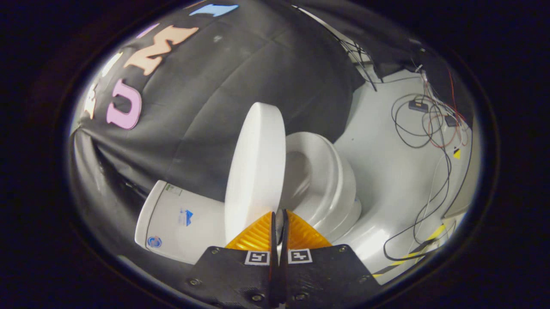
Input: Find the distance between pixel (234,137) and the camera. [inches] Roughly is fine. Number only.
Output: 25
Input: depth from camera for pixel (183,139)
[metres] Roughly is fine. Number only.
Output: 0.56
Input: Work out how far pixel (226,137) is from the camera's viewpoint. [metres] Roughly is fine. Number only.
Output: 0.61
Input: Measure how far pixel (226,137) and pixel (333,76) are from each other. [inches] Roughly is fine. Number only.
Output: 26
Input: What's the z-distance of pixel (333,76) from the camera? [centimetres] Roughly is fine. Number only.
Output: 56
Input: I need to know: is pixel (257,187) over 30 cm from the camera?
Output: no
